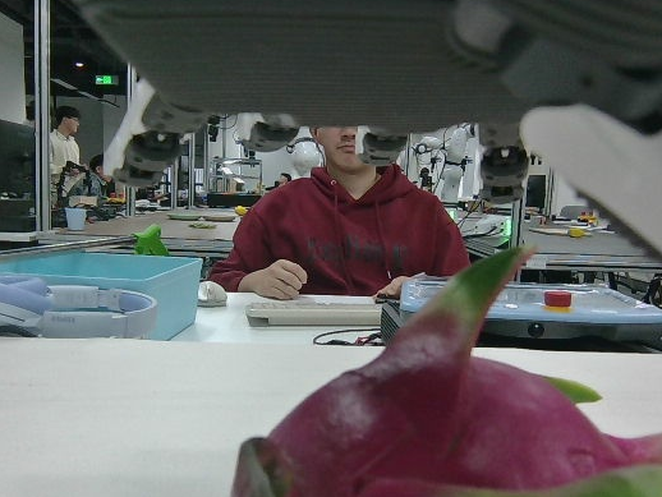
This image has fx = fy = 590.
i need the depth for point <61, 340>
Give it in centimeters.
Maybe 52.4cm.
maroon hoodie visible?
Yes
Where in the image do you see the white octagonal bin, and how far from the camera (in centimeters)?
I can't see the white octagonal bin here.
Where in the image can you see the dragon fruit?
<453, 484>
